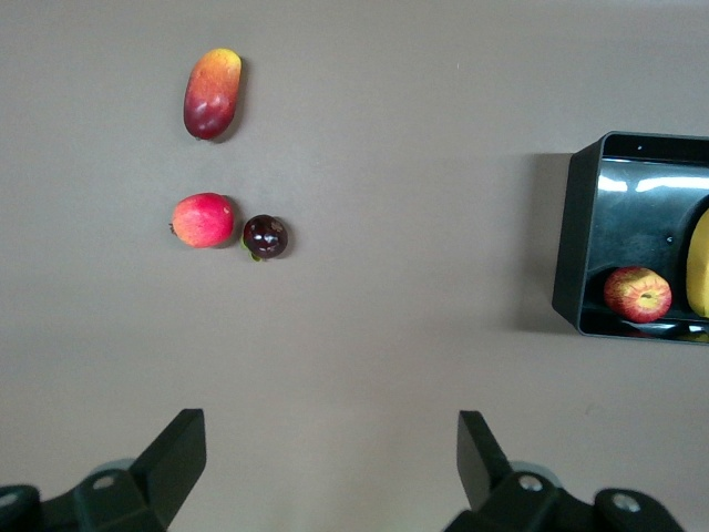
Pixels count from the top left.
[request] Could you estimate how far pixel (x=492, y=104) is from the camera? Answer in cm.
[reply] 58.5 centimeters
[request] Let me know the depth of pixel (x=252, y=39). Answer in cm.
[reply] 59.0 centimeters
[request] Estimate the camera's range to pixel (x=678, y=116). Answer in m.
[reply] 0.576 meters
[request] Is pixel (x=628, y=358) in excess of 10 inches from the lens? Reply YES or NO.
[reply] YES
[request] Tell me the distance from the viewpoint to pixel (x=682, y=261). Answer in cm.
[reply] 59.8 centimeters
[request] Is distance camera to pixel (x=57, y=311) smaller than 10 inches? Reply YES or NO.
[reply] NO
